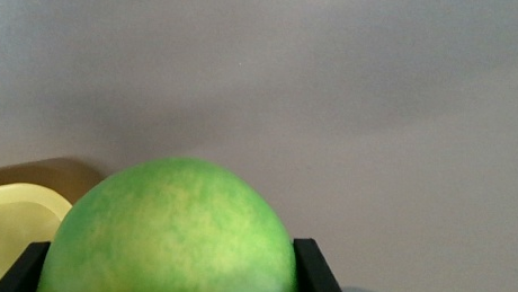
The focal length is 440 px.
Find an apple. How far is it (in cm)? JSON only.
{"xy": [170, 262], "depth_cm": 10.9}
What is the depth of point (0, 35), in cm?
27.9
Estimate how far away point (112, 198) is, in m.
0.124
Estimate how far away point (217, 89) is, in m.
0.287
